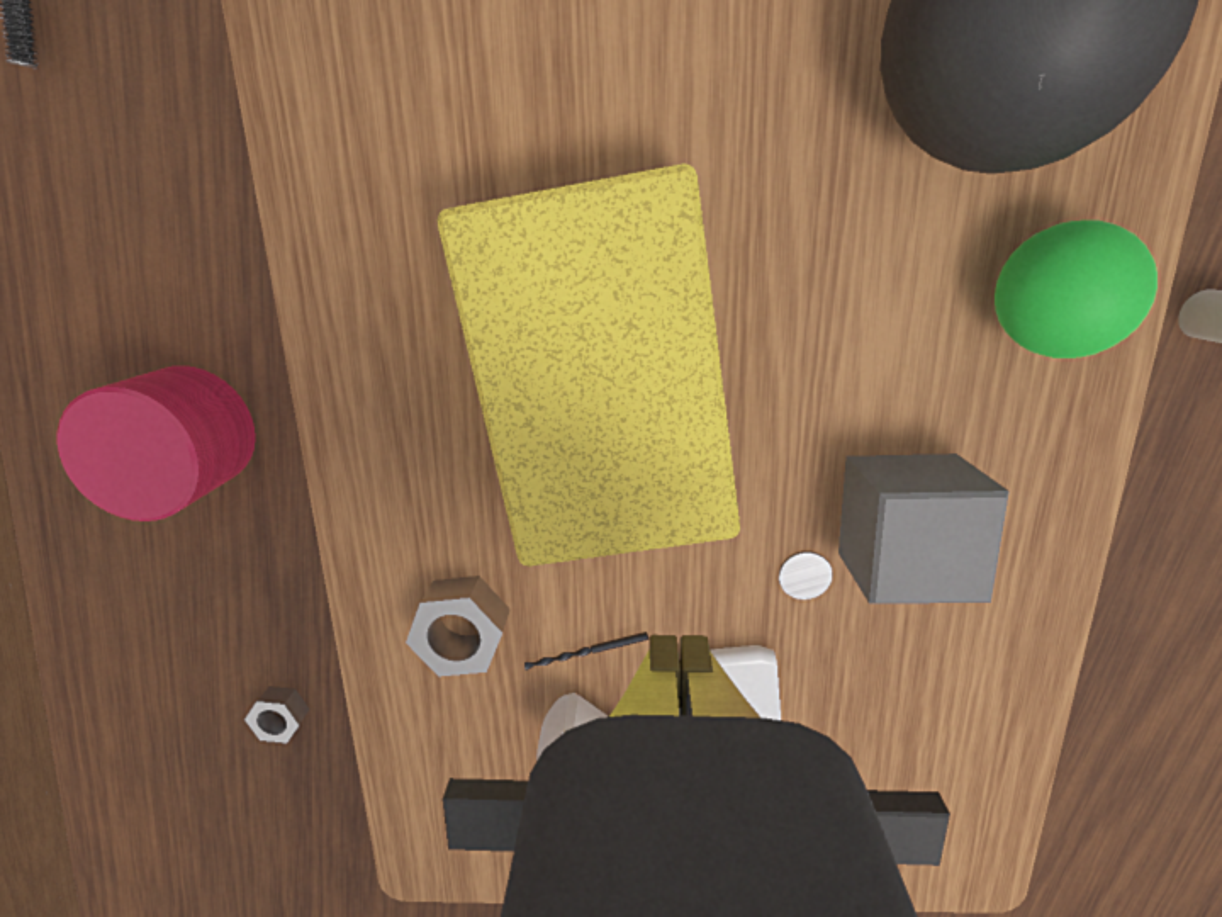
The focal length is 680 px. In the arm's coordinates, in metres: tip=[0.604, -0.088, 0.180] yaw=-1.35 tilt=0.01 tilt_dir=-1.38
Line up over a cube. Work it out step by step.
Cube: pixel (920, 528)
Where the gripper would land: (665, 530)
Offset right in the image ≈ 0.076 m
Offset up in the image ≈ 0.020 m
Image right, in the arm's axes = (cos(yaw), sin(yaw)) = (cos(-1.35), sin(-1.35)) = (0.219, -0.976)
Image up, in the arm's axes = (-sin(yaw), cos(yaw)) = (0.976, 0.219)
Move = offset right * image right + offset up * image up = 0.076 * (0.219, -0.976) + 0.020 * (0.976, 0.219) = (0.036, -0.070) m
Goal = tip + move = (0.604, -0.088) + (0.036, -0.070) = (0.640, -0.158) m
Length of the move = sqrt(0.036^2 + (-0.070)^2) = 0.079 m
Lined up before the move (within 0.02 m)? 0.079 >= 0.02, so no
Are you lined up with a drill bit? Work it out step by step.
Drill bit: pixel (591, 649)
Where the gripper would land: (665, 530)
Offset right in the image ≈ -0.029 m
Offset up in the image ≈ -0.050 m
Image right, in the arm's axes = (cos(yaw), sin(yaw)) = (cos(-1.35), sin(-1.35)) = (0.219, -0.976)
Image up, in the arm's axes = (-sin(yaw), cos(yaw)) = (0.976, 0.219)
Move = offset right * image right + offset up * image up = -0.029 * (0.219, -0.976) + (-0.050) * (0.976, 0.219) = (-0.055, 0.017) m
Goal = tip + move = (0.604, -0.088) + (-0.055, 0.017) = (0.549, -0.071) m
Length of the move = sqrt((-0.055)^2 + 0.017^2) = 0.058 m
Lined up (within 0.02 m)? 0.058 >= 0.02, so no
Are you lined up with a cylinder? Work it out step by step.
Cylinder: pixel (155, 442)
Where the gripper would land: (665, 530)
Offset right in the image ≈ -0.161 m
Offset up in the image ≈ 0.045 m
Image right, in the arm's axes = (cos(yaw), sin(yaw)) = (cos(-1.35), sin(-1.35)) = (0.219, -0.976)
Image up, in the arm's axes = (-sin(yaw), cos(yaw)) = (0.976, 0.219)
Move = offset right * image right + offset up * image up = -0.161 * (0.219, -0.976) + 0.045 * (0.976, 0.219) = (0.009, 0.167) m
Goal = tip + move = (0.604, -0.088) + (0.009, 0.167) = (0.613, 0.079) m
Length of the move = sqrt(0.009^2 + 0.167^2) = 0.167 m
Lined up (within 0.02 m)? 0.167 >= 0.02, so no
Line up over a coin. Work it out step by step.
Coin: pixel (805, 574)
Where the gripper would land: (665, 530)
Offset right in the image ≈ 0.053 m
Offset up in the image ≈ -0.017 m
Image right, in the arm's axes = (cos(yaw), sin(yaw)) = (cos(-1.35), sin(-1.35)) = (0.219, -0.976)
Image up, in the arm's axes = (-sin(yaw), cos(yaw)) = (0.976, 0.219)
Move = offset right * image right + offset up * image up = 0.053 * (0.219, -0.976) + (-0.017) * (0.976, 0.219) = (-0.005, -0.055) m
Goal = tip + move = (0.604, -0.088) + (-0.005, -0.055) = (0.599, -0.143) m
Length of the move = sqrt((-0.005)^2 + (-0.055)^2) = 0.055 m
Lined up before the move (within 0.02 m)? 0.055 >= 0.02, so no
